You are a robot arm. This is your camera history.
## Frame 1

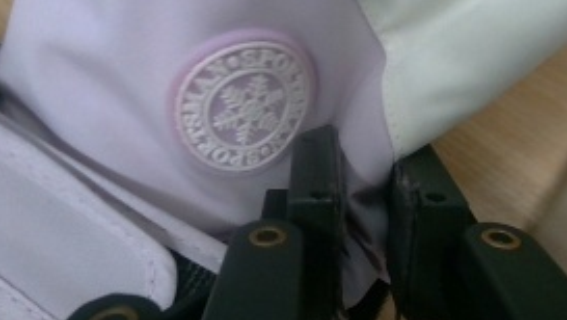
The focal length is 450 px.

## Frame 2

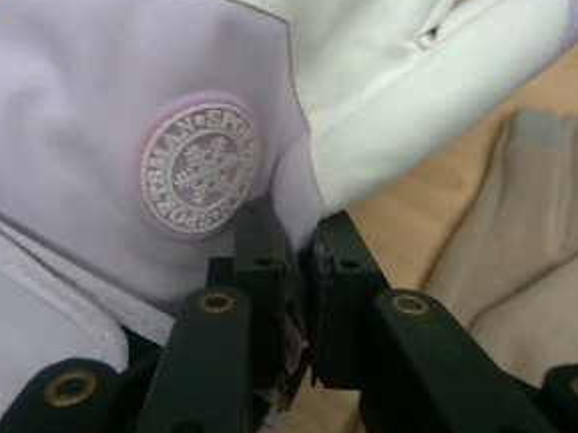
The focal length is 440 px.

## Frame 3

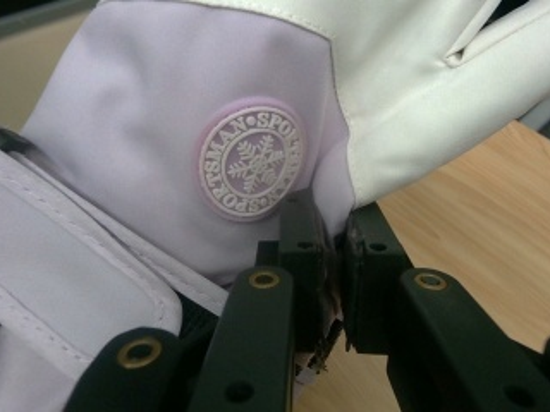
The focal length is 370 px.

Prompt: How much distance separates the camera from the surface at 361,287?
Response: 0.078 m

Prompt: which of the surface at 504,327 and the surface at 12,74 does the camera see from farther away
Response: the surface at 12,74

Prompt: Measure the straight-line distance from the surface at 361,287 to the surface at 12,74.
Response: 0.335 m

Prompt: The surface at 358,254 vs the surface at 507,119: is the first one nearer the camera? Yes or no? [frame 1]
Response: yes

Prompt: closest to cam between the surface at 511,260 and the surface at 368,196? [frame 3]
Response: the surface at 368,196

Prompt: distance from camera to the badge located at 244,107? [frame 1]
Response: 0.088 m

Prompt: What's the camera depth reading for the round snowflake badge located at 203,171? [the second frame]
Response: 0.090 m

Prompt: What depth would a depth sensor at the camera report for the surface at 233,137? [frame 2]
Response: 0.090 m

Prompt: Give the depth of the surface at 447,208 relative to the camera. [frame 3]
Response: 0.312 m

